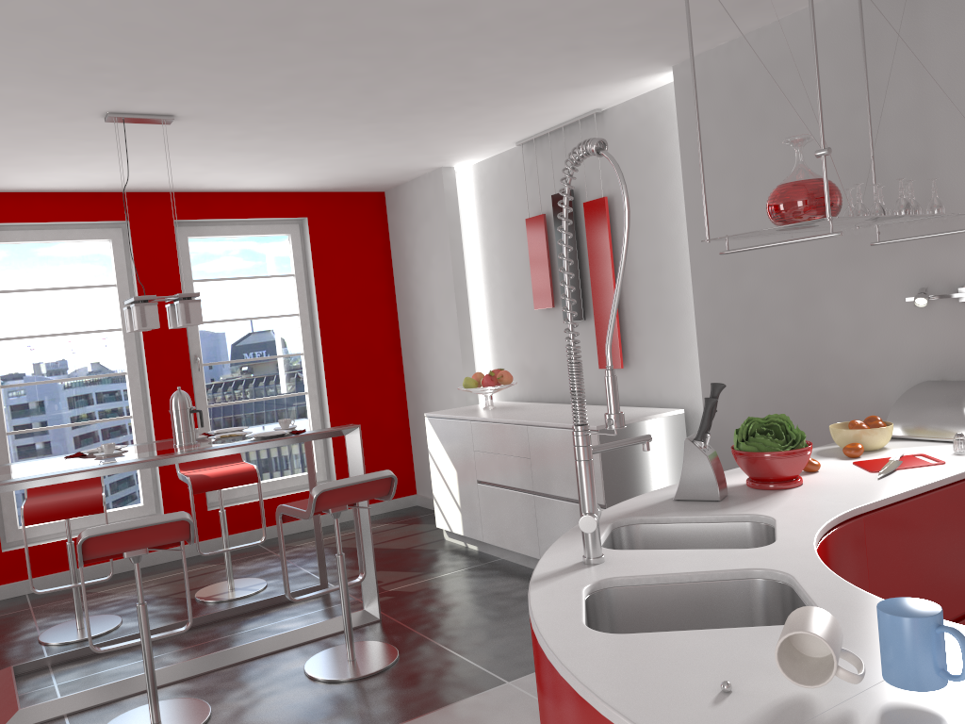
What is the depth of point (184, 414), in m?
4.043
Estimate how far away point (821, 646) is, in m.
1.130
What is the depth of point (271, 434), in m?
4.068
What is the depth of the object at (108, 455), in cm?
396.6
